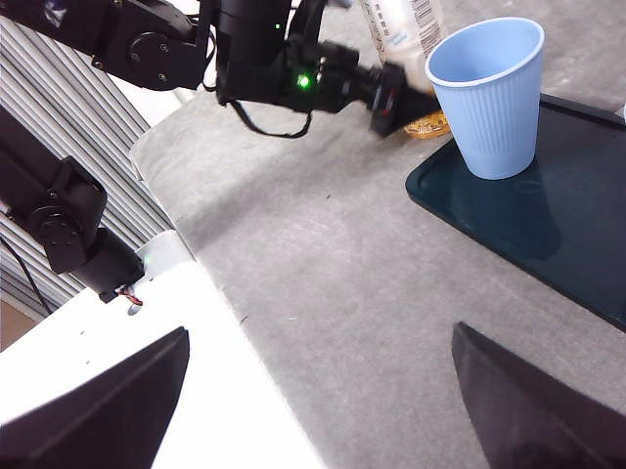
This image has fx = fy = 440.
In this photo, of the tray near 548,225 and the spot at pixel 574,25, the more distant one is the spot at pixel 574,25.
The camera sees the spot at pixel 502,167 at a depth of 36.0 cm.
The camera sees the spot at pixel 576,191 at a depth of 33.4 cm.
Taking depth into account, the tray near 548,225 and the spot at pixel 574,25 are 28.1 cm apart.
